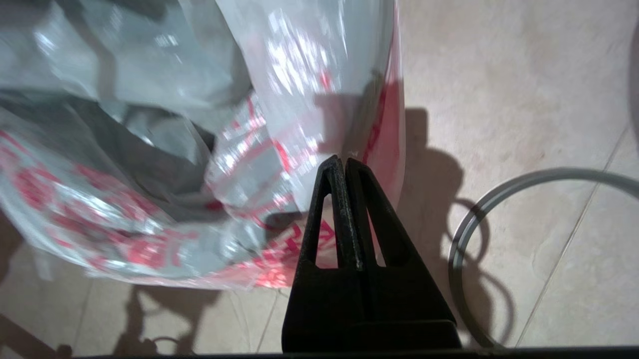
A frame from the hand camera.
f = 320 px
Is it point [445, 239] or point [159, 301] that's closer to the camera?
point [445, 239]

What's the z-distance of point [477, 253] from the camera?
about 397 mm

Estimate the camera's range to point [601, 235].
about 367 mm

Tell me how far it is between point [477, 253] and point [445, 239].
about 42 mm

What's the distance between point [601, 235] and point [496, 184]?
about 127 mm

